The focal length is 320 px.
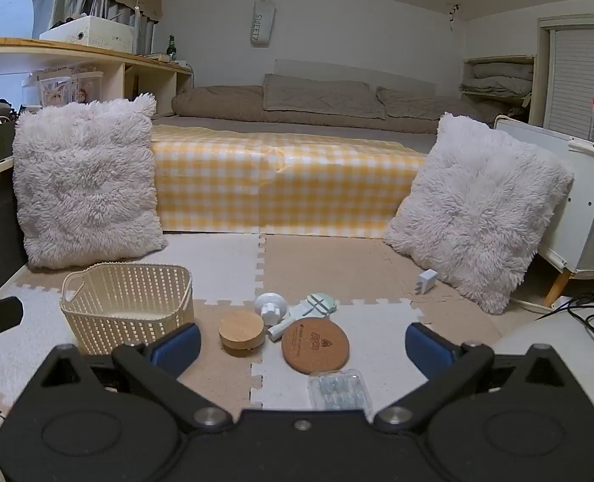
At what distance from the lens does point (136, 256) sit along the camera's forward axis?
66.6 cm

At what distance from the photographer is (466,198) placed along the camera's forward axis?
58.7cm

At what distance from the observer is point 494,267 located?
1.757ft

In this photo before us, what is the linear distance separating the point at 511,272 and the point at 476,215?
13.9cm

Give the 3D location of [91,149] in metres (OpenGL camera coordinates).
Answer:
(-0.444, 0.197, -0.557)

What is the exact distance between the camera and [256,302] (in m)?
0.49

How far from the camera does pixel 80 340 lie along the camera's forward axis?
363 millimetres

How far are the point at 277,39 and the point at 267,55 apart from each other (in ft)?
0.45

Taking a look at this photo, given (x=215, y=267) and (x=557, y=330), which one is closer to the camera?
(x=557, y=330)

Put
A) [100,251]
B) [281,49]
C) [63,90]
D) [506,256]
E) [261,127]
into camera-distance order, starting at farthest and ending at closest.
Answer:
1. [281,49]
2. [261,127]
3. [63,90]
4. [100,251]
5. [506,256]

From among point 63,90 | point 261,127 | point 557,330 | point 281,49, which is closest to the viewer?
point 557,330

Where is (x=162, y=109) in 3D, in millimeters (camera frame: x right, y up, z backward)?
(-805, 787, -1658)

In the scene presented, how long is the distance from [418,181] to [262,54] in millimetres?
1718

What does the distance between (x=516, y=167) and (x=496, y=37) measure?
5.976 ft

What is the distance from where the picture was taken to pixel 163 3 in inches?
64.48

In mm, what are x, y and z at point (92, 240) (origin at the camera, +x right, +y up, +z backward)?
(-446, 2, -585)

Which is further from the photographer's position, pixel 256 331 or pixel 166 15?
pixel 166 15

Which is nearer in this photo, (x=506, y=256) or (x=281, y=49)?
(x=506, y=256)

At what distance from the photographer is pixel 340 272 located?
0.67 m

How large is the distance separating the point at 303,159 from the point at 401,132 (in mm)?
1330

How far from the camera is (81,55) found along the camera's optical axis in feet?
2.22

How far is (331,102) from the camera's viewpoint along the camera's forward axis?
1.79 m

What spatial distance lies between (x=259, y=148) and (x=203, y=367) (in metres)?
0.52
